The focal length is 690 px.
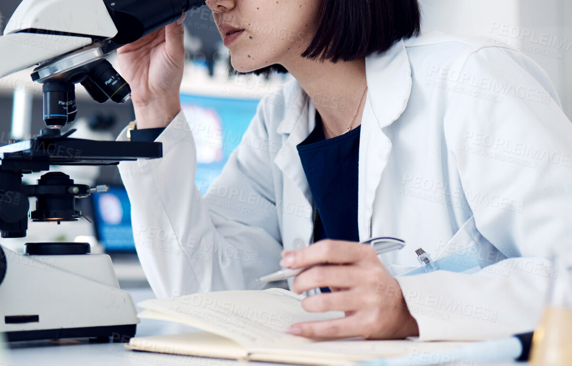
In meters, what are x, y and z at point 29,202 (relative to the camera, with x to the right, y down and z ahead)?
(-0.30, 0.02, 0.80)

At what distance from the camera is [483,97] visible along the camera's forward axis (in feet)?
3.50

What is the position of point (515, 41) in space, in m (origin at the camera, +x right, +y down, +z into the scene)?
(1.05, -0.65, 3.25)

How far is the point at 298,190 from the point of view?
4.69 feet

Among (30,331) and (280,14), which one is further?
(280,14)

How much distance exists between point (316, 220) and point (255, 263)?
0.15 meters

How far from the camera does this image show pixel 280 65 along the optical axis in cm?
158

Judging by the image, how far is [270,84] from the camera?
10.7 feet

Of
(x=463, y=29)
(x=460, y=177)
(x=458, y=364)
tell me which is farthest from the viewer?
(x=463, y=29)

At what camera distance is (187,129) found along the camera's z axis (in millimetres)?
1357

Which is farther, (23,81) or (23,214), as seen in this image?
(23,81)

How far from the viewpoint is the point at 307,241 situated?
1383 millimetres

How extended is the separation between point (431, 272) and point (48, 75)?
0.52 meters

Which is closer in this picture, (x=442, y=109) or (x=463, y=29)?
(x=442, y=109)

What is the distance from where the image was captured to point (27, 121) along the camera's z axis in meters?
2.75

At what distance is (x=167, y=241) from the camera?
1311 millimetres

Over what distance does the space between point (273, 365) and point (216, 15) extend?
34.0 inches

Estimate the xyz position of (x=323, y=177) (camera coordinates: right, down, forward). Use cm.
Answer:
(7, -1, 139)

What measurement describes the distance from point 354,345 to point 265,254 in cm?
77

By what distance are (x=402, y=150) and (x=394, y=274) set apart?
22cm

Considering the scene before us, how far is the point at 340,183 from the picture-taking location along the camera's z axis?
4.51 feet

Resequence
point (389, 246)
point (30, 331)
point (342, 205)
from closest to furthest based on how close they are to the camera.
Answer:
point (30, 331) → point (389, 246) → point (342, 205)

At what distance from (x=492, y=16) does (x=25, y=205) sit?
115 inches
